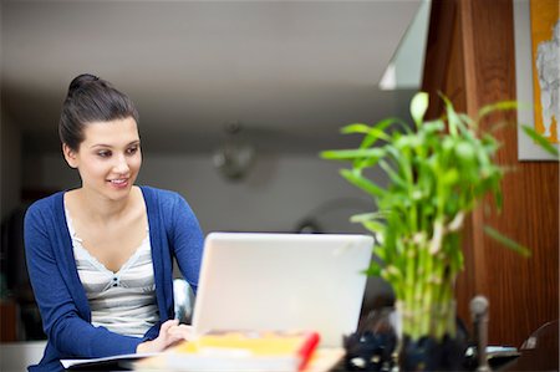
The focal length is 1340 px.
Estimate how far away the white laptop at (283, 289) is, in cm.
241.9
